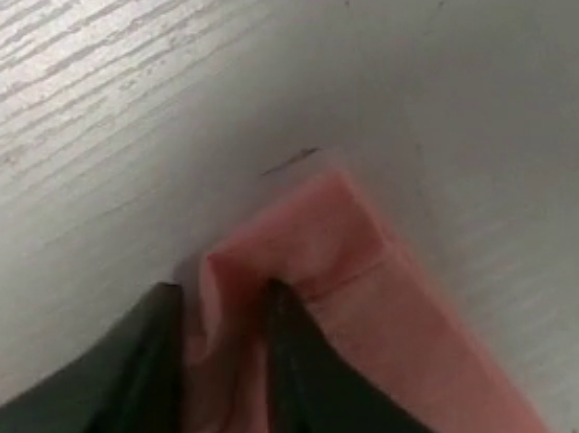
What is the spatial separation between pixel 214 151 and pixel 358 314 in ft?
0.128

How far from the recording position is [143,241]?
148 millimetres

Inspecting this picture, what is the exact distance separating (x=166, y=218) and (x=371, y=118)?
0.132 ft

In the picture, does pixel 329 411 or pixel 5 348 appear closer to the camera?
pixel 329 411

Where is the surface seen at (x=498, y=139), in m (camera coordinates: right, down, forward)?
(0.036, -0.013, 0.144)

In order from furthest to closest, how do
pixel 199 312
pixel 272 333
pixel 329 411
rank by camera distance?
pixel 199 312 > pixel 272 333 > pixel 329 411

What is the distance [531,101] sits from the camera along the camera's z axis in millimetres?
142

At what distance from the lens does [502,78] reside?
14.1cm

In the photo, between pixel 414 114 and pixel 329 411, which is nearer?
pixel 329 411

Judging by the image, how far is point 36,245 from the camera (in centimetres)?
14.7

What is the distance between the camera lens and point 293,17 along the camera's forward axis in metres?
0.138

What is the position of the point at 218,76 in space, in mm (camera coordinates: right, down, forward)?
(-12, -24, 140)

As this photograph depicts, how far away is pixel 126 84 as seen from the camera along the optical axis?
14.0 cm

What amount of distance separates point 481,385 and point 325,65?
0.218 feet

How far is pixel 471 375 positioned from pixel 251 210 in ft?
0.169

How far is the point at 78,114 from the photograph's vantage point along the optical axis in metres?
0.141

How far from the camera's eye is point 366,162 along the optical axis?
145 mm

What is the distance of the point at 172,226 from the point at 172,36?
3.4 cm

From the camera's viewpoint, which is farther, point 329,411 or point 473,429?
point 473,429

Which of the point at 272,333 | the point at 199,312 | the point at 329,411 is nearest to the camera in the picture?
the point at 329,411

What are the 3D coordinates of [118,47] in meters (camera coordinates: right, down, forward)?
(-0.029, -0.029, 0.138)

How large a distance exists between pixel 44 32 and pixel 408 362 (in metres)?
0.087

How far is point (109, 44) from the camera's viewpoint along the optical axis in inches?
5.44
